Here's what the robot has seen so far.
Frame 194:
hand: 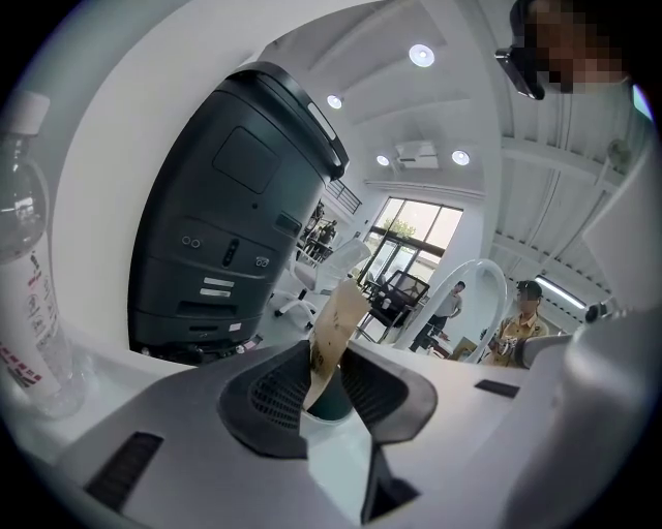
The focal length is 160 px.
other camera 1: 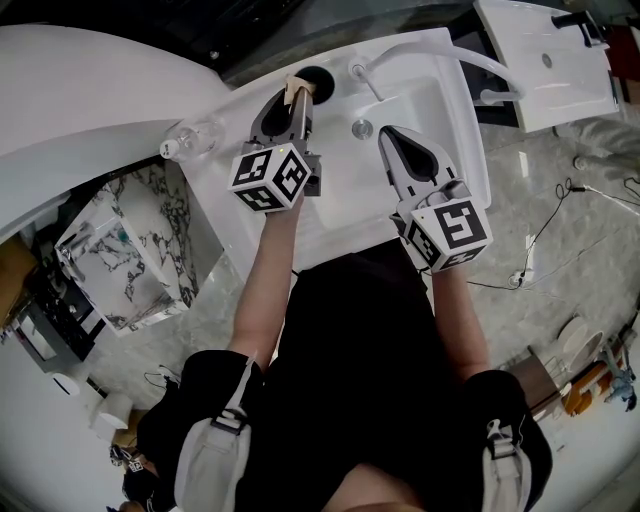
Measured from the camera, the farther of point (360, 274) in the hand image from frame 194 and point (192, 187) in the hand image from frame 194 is point (360, 274) in the hand image from frame 194.
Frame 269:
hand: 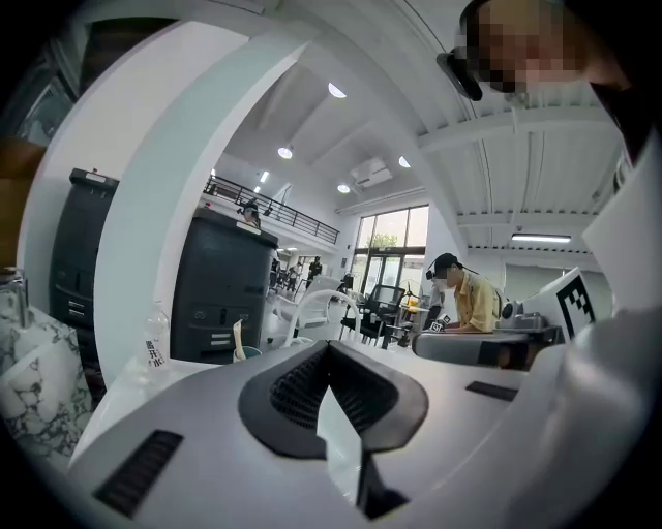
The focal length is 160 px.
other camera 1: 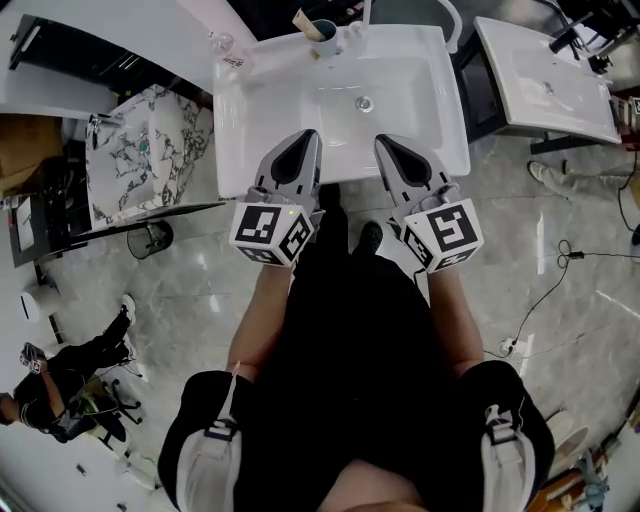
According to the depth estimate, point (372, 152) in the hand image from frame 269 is 4.39 m from the camera.
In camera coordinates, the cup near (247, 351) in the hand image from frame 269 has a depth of 0.38 m.
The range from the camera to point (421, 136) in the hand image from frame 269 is 1.24 m.
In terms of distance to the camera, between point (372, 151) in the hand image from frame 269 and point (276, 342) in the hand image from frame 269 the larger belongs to point (372, 151) in the hand image from frame 269.
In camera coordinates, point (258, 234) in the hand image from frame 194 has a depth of 0.44 m.
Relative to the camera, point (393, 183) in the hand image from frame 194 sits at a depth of 5.47 m.
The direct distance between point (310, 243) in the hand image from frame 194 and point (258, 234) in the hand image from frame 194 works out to 4.26 m.
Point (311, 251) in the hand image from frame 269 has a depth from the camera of 7.03 m.
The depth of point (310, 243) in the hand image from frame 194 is 4.65 m.
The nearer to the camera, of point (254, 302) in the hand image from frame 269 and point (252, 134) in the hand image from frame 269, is point (254, 302) in the hand image from frame 269.
